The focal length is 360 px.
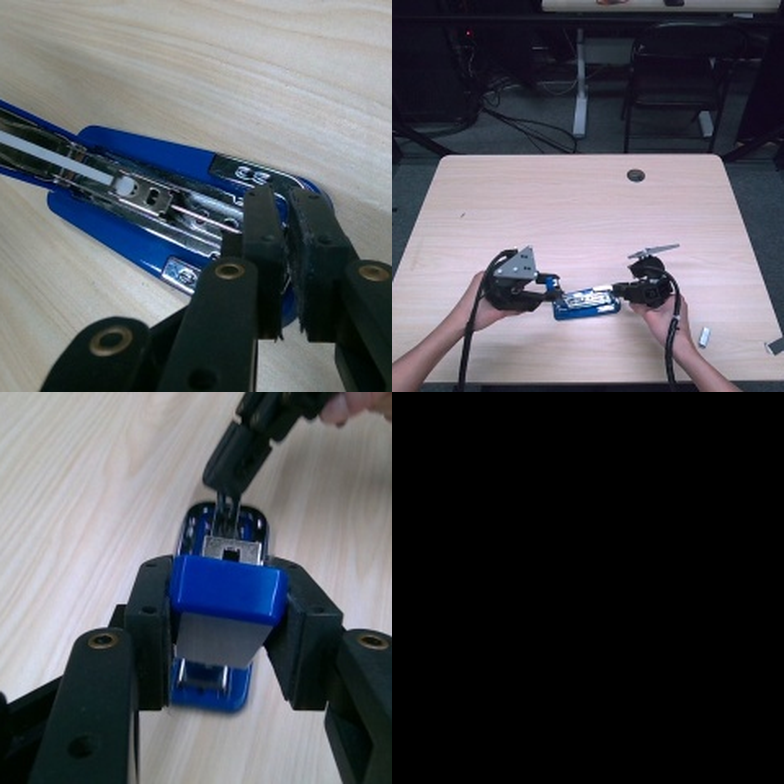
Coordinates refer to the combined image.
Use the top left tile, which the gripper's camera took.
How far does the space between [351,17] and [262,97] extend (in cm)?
5.4

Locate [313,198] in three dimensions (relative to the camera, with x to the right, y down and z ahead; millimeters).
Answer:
(30, 1, 87)

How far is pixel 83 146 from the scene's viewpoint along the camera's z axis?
0.173 m

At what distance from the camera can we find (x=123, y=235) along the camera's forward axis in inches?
6.22

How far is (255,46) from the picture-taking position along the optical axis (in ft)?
0.560

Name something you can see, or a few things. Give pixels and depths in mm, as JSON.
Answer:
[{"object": "metal channel", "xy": [108, 185], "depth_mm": 163}]

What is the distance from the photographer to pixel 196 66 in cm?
18.5

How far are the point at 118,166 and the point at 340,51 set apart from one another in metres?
0.111

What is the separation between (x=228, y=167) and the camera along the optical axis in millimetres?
140

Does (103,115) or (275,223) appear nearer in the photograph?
(275,223)

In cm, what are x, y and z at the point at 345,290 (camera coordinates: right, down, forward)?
(2.9, 1.8, 6.4)

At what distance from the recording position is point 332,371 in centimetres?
11.2

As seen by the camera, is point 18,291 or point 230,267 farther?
point 18,291

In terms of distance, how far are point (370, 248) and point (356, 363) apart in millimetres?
66

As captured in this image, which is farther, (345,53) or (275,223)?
(345,53)

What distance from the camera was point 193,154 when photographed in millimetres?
156

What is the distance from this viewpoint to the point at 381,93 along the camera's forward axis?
133 mm

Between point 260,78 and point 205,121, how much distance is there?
0.108ft
